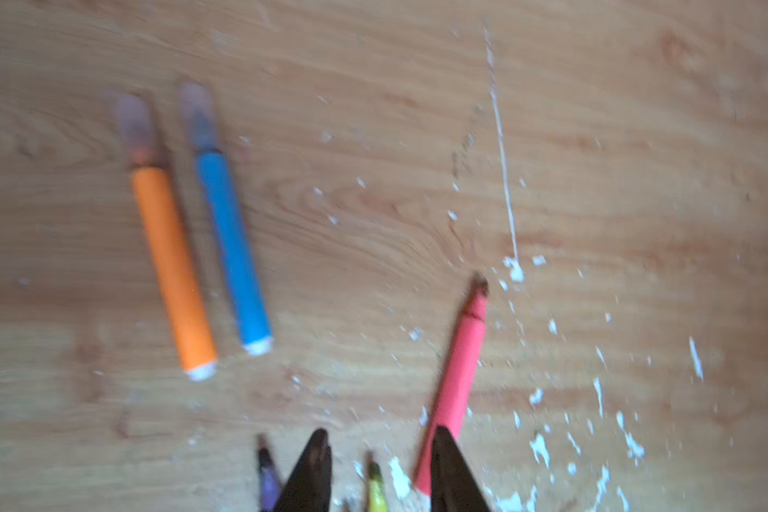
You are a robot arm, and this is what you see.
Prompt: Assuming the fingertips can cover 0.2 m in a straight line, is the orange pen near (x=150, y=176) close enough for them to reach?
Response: Yes.

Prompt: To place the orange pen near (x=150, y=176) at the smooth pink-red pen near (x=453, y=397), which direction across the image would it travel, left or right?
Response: right

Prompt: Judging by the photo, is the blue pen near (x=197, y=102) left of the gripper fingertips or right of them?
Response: left

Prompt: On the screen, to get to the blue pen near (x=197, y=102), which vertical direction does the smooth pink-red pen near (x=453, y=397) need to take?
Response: up

